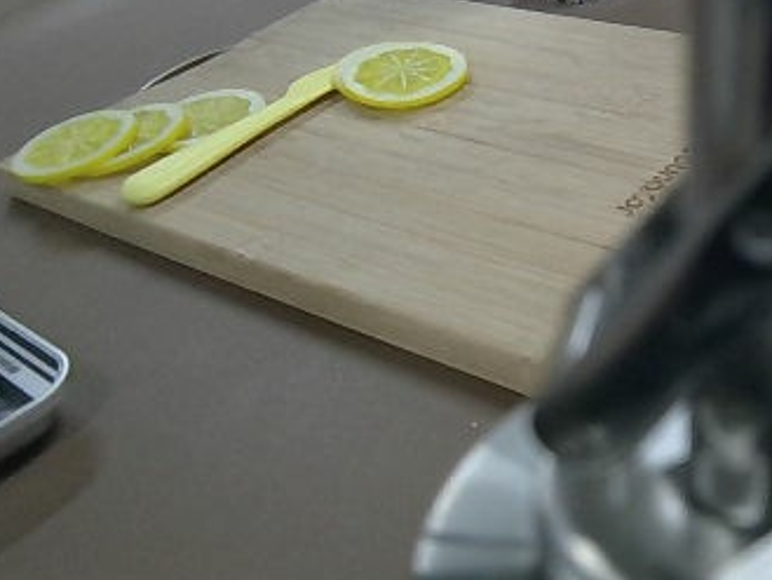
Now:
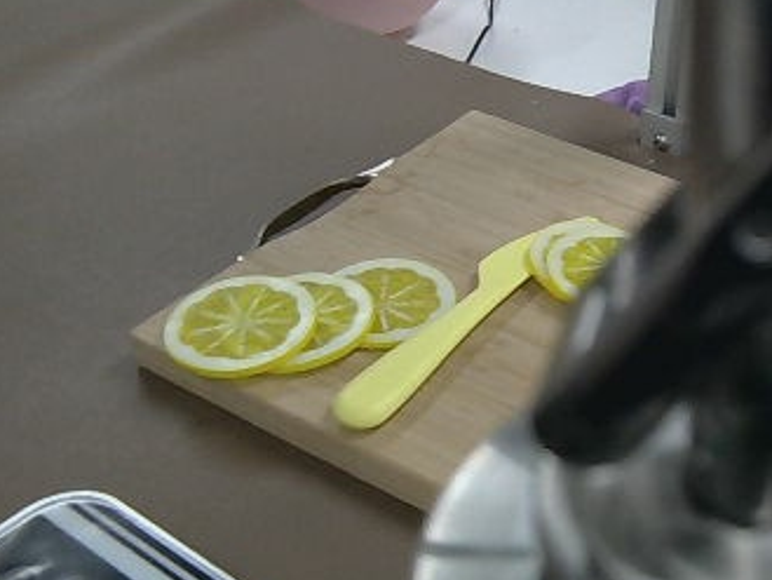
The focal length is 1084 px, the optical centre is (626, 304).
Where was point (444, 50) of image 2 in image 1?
out of view
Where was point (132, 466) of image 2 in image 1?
out of view
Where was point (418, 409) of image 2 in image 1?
[197, 188]
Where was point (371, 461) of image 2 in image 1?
[147, 228]
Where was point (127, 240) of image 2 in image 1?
[38, 115]
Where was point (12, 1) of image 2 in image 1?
out of view
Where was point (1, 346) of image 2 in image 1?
out of view
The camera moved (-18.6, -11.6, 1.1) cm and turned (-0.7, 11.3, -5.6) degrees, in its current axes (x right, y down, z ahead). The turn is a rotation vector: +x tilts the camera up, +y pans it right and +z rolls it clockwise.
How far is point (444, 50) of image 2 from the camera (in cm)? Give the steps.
Same point in image 1: out of view, so can't triangulate
Estimated depth ≈ 93.7 cm
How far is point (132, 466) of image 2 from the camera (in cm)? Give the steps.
Same point in image 1: out of view, so can't triangulate
Estimated depth ≈ 39.5 cm
